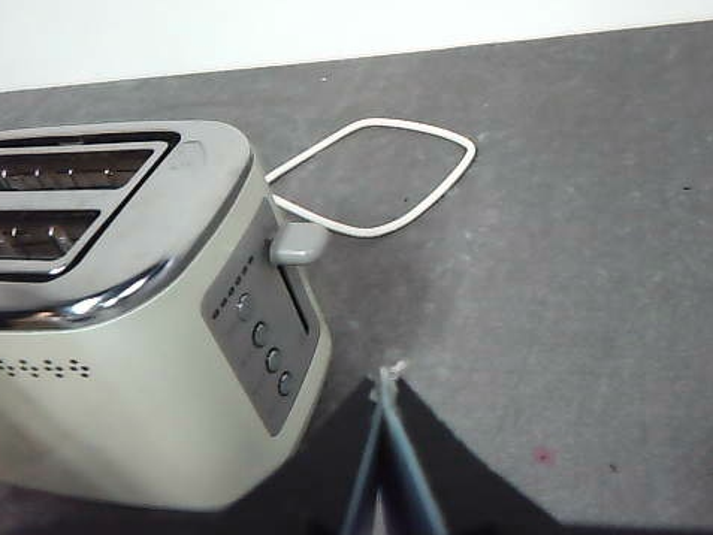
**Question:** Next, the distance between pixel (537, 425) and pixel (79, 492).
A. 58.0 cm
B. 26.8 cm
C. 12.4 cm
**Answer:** B

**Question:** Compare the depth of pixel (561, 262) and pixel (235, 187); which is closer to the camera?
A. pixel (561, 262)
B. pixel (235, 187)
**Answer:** B

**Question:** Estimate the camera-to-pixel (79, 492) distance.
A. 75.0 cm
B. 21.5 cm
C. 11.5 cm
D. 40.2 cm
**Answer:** D

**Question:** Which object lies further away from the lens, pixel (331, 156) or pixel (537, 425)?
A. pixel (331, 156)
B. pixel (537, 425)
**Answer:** A

